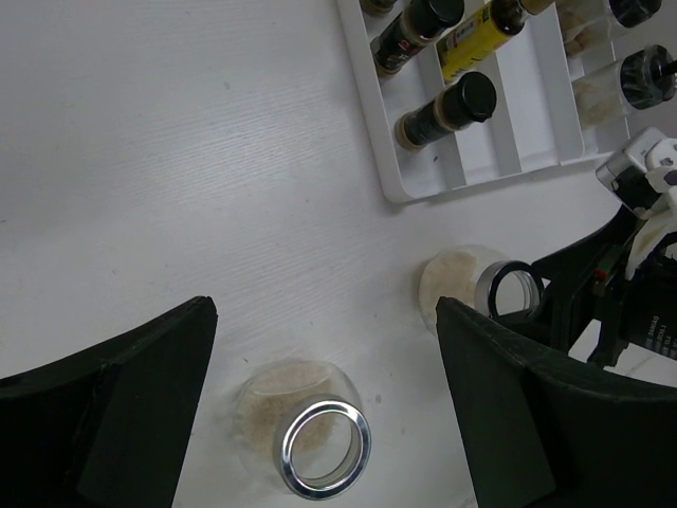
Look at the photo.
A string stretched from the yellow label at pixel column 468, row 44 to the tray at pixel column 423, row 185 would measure 0.138 m.
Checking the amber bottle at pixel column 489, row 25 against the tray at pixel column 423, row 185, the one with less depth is the amber bottle.
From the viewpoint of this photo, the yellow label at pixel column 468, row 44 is 0.383 m away.
